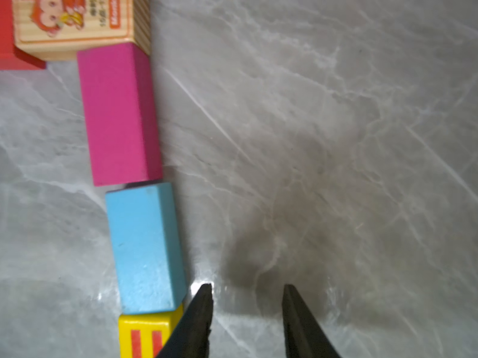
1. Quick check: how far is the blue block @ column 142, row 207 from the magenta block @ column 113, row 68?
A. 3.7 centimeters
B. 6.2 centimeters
B
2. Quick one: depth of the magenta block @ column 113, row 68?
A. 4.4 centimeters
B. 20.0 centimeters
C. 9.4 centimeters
C
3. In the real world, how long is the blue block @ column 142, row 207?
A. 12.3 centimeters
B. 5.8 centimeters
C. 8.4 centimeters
B
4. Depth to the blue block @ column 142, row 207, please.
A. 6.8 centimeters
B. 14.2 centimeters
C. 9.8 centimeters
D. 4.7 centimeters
C
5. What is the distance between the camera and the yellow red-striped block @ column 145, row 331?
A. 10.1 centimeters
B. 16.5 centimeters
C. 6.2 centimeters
A
